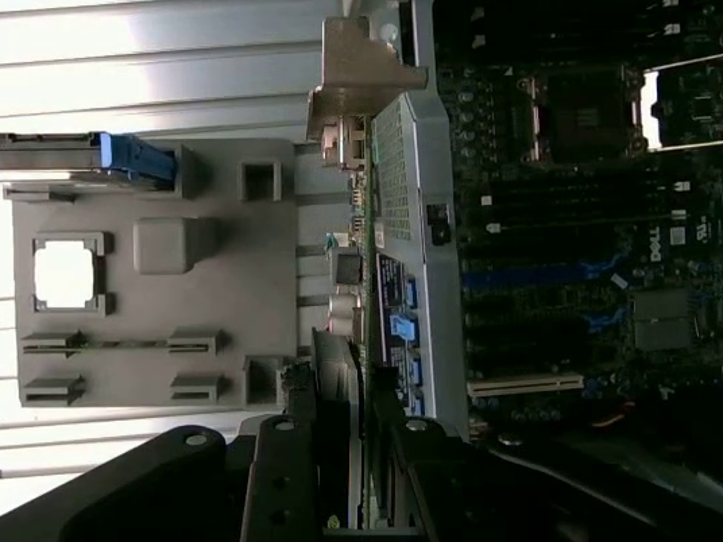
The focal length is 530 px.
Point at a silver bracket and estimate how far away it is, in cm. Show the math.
Pixel: (367, 74)
Endpoints: (323, 78), (426, 78)
Apparent span = 426 − 323 = 103 px
True span ≈ 2.5 cm
Distance = focal length × true span ÷ apparent span = 530 × 2.5 ÷ 103 = 12.9 cm
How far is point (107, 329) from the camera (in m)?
0.411
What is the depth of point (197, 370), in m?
0.413
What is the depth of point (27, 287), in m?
0.406
